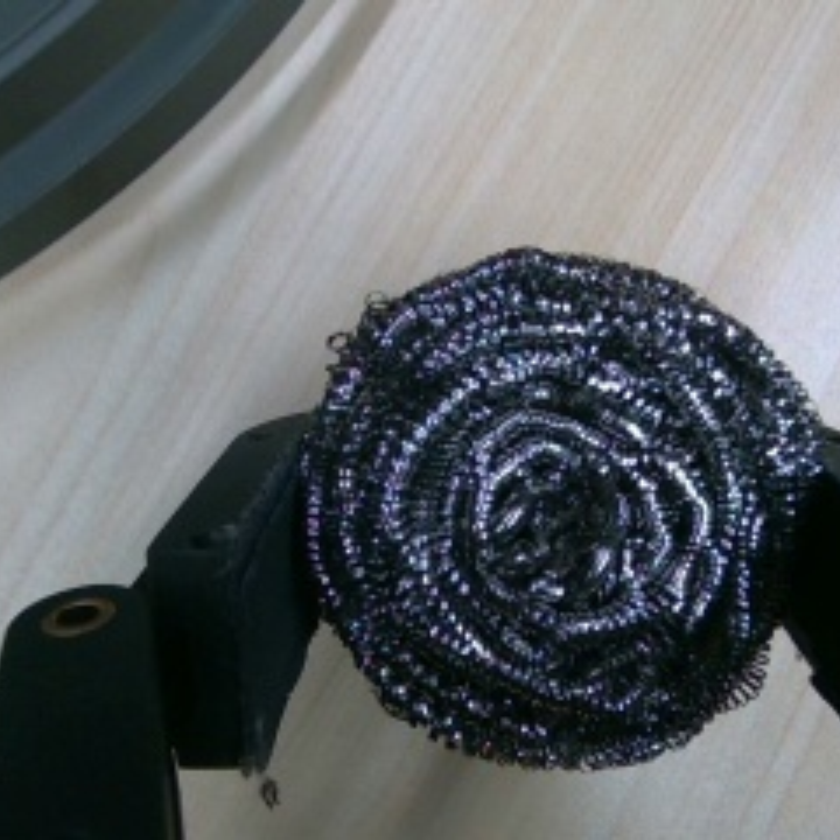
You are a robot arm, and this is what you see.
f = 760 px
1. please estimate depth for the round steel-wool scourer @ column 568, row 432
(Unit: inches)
3.1in.
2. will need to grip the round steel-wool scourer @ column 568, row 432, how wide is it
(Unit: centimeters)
5.4cm.
